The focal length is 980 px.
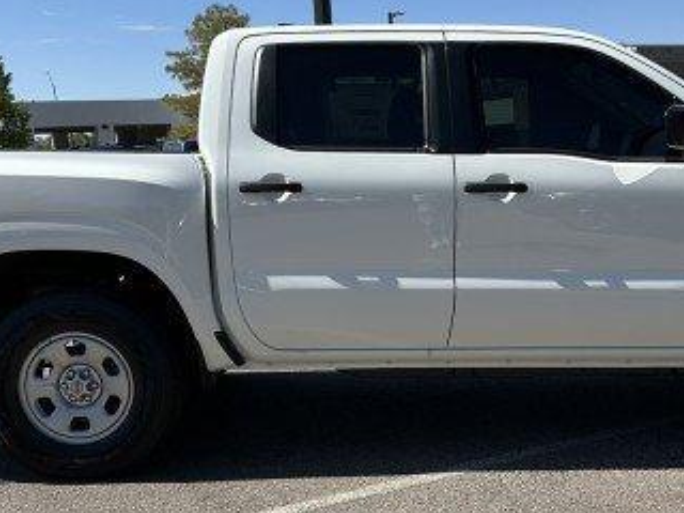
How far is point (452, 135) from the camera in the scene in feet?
14.0

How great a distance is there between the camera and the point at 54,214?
433 cm

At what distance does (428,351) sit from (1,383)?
189 cm

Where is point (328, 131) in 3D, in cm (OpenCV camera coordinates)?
(-6, -56, 435)

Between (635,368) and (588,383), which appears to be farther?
(588,383)

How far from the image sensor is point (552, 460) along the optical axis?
442cm

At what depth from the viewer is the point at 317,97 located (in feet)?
14.5

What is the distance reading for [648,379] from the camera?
5.86 m

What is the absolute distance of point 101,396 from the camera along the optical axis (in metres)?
4.50

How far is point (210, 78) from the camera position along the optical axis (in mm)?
4558

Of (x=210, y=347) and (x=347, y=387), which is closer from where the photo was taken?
(x=210, y=347)

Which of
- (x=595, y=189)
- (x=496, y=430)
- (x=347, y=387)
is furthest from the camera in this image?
(x=347, y=387)

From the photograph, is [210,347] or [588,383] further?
[588,383]

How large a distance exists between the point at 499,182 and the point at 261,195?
103cm

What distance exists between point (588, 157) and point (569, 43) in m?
0.55

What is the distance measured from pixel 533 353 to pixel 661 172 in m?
0.98

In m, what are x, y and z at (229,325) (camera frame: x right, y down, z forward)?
(-0.49, 0.31, 4.38)

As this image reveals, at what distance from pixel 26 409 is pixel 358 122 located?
195 cm

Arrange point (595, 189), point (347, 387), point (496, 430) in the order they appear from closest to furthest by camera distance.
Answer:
point (595, 189)
point (496, 430)
point (347, 387)

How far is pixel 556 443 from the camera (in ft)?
15.3

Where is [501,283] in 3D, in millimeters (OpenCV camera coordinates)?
(697, 116, 4218)

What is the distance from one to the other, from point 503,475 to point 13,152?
104 inches

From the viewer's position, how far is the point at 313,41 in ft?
14.7
